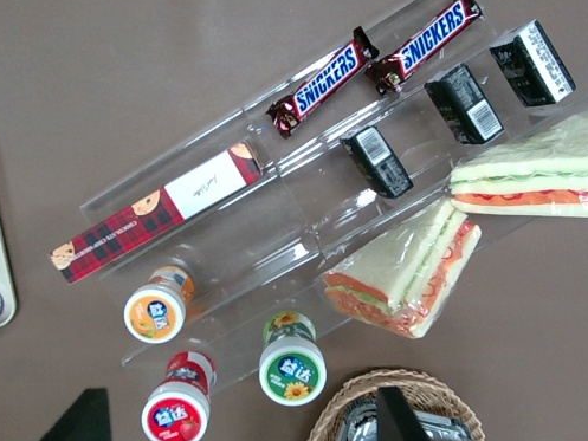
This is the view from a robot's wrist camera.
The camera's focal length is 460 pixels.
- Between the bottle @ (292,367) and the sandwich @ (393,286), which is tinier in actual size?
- the bottle
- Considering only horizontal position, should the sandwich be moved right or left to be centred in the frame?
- left
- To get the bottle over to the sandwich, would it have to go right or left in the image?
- right
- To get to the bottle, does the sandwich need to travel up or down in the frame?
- down
